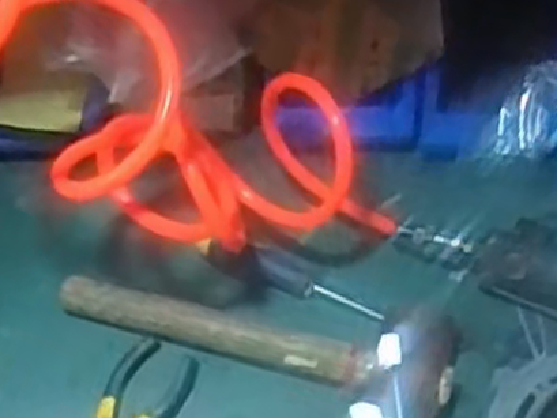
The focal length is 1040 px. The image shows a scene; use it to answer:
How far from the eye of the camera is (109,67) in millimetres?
706

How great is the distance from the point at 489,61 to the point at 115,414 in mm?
378

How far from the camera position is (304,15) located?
0.722 m

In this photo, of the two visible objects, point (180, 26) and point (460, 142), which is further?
point (460, 142)

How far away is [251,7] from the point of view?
2.390ft

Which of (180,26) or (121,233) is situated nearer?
(180,26)

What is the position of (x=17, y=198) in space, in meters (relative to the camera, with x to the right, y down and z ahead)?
(-0.201, -0.008, 0.793)

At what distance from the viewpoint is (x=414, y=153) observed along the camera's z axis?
83.0 cm

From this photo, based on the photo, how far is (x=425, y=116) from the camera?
0.789 m

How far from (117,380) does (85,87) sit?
227 millimetres

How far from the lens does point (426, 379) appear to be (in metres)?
0.701

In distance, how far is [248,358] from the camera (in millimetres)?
715

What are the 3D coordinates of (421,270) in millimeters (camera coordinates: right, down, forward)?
(106, 46, 772)

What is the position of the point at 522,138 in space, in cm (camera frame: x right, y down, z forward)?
(17.1, -4.9, 74.2)

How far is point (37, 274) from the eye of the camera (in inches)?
30.34

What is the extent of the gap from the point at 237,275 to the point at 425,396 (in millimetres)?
168

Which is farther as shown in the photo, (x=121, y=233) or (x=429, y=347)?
(x=121, y=233)

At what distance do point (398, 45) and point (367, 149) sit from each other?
113 mm

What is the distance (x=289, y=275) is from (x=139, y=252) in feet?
0.384

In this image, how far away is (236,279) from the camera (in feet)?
2.544

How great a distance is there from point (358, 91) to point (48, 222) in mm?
254
